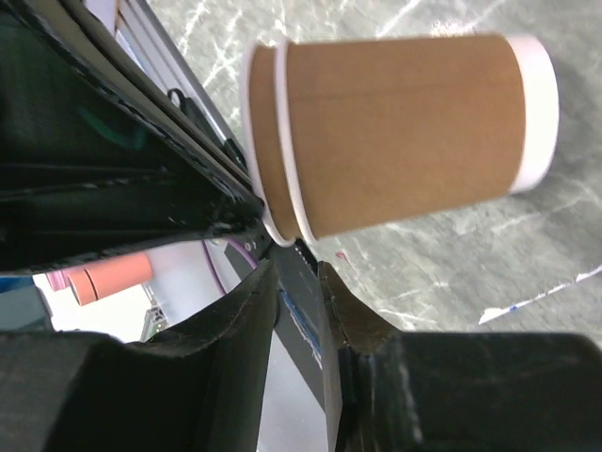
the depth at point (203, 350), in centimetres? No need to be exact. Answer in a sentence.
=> Seen from the camera, point (203, 350) lies at a depth of 6 cm.
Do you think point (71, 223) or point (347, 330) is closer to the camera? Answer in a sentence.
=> Between point (71, 223) and point (347, 330), the lens is nearest to point (347, 330).
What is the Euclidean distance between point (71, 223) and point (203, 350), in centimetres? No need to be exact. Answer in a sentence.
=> The distance separating point (71, 223) and point (203, 350) is roughly 7 cm.
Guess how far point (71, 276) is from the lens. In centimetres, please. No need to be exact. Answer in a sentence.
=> Seen from the camera, point (71, 276) lies at a depth of 64 cm.
